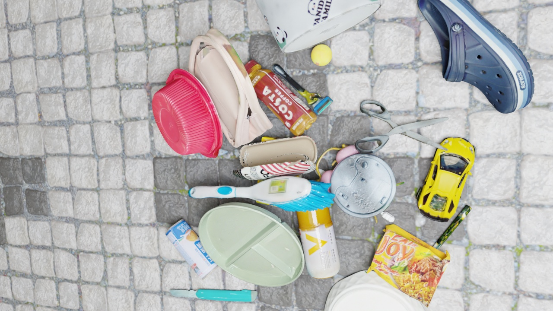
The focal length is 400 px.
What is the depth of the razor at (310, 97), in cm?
78.8
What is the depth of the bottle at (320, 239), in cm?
78.3
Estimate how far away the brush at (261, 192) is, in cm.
77.2
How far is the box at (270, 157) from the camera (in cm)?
76.3
